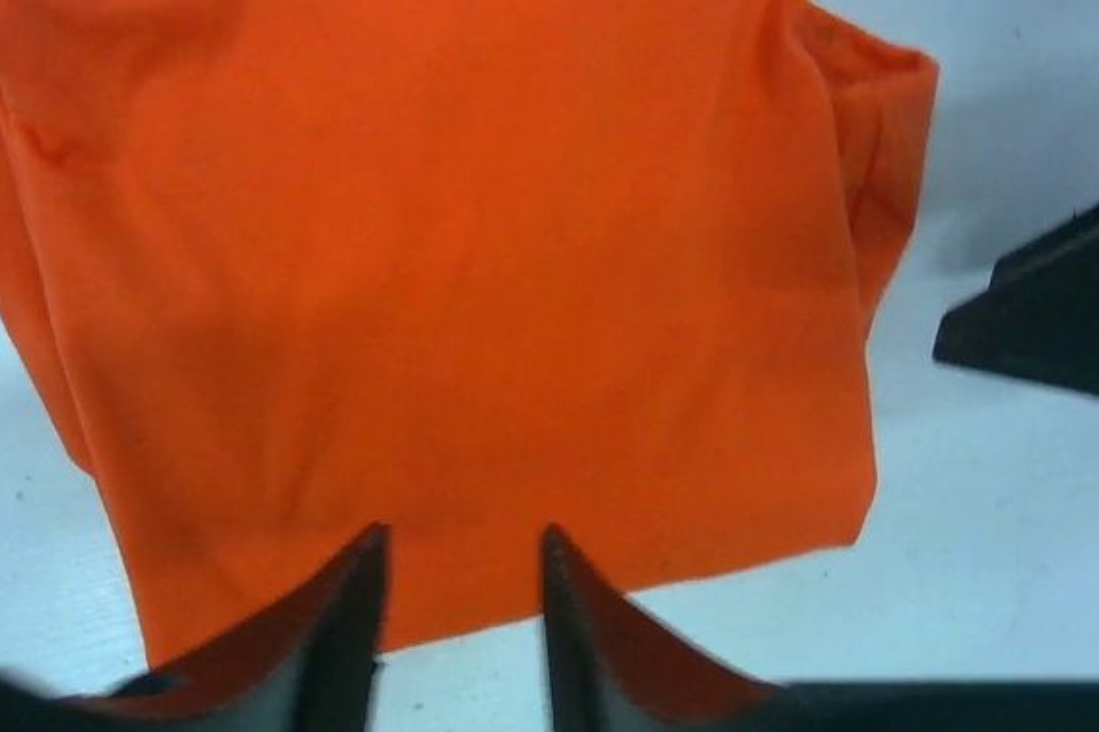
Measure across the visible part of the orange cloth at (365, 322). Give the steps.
Actual span ≈ 24.8 cm
Edges: (4, 322), (868, 322)
Span in pixels = 868 - 4 = 864 px
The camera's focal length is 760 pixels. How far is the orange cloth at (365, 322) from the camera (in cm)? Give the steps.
Distance from the camera = focal length · actual span / span in pixels = 760 · 24.8 / 864 = 21.8 cm
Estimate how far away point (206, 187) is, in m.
0.196
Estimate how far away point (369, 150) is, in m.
0.198
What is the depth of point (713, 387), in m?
0.220
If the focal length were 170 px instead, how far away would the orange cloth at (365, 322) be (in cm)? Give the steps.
Distance from the camera = focal length · actual span / span in pixels = 170 · 24.8 / 864 = 4.9 cm
